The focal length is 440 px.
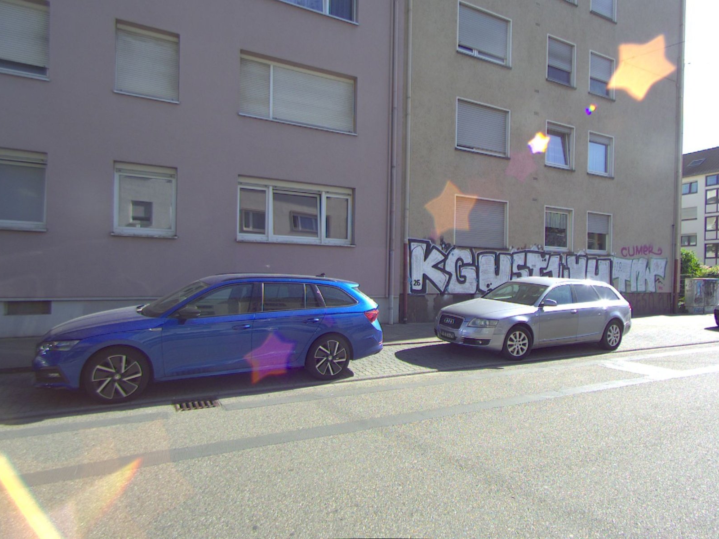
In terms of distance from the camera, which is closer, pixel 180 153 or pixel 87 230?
pixel 87 230

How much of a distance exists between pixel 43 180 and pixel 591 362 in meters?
10.6

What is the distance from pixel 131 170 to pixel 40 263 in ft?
7.96

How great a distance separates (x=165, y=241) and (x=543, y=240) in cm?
1159

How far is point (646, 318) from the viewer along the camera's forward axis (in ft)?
46.5

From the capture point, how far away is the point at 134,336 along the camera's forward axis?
5.39 meters

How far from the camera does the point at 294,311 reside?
6275mm

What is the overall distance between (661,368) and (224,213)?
8986 millimetres

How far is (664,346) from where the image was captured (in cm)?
946

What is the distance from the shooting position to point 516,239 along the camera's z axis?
13938mm

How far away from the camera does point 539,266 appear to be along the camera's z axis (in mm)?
14407

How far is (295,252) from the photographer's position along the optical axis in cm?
1077

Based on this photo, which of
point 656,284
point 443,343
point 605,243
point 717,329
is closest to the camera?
point 443,343

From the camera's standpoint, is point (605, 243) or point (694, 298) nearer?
point (605, 243)

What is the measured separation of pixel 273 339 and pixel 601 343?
7181 mm

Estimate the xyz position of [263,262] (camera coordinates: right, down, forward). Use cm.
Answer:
(-223, -16, 1046)

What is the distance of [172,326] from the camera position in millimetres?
5606

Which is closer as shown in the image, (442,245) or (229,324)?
(229,324)

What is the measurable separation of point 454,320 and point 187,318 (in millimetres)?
4660

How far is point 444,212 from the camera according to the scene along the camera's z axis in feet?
41.7

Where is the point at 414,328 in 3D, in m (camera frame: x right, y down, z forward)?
(1.36, 1.39, 10.76)

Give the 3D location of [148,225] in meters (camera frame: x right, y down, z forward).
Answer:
(-4.45, -0.90, 9.64)

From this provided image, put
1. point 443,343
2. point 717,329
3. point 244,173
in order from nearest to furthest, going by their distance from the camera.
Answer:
point 443,343
point 244,173
point 717,329
